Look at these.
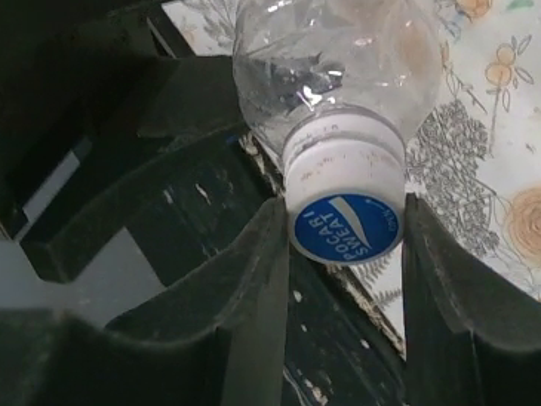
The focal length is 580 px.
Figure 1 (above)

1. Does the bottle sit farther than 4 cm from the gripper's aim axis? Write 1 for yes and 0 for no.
0
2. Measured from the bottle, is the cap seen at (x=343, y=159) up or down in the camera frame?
down
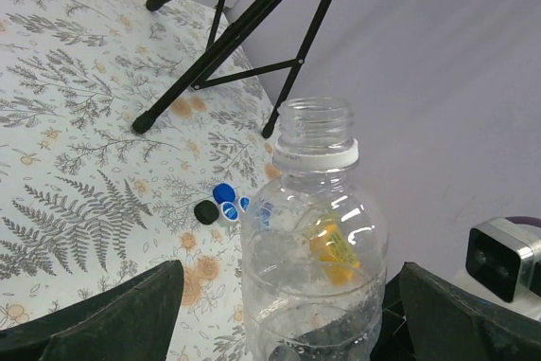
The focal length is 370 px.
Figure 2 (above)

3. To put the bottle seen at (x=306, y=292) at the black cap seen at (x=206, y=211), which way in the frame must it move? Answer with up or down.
up
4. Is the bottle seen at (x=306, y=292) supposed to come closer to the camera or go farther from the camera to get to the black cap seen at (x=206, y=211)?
farther
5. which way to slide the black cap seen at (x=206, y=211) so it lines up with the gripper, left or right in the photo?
right
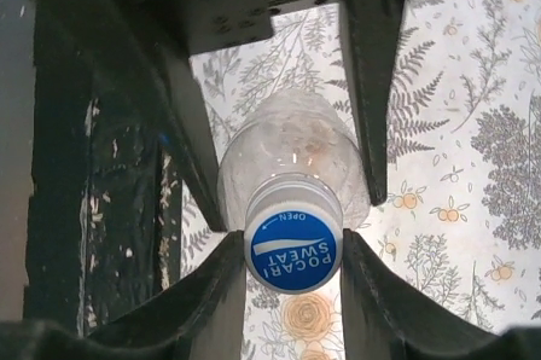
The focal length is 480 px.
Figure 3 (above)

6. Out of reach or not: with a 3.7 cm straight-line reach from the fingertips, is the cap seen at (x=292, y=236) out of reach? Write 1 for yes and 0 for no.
0
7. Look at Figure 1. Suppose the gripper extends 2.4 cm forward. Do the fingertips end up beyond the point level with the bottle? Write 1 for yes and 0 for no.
0
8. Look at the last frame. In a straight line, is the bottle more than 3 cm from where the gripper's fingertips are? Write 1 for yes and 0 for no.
0
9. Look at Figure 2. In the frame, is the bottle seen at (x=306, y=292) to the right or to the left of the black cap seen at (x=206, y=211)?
right
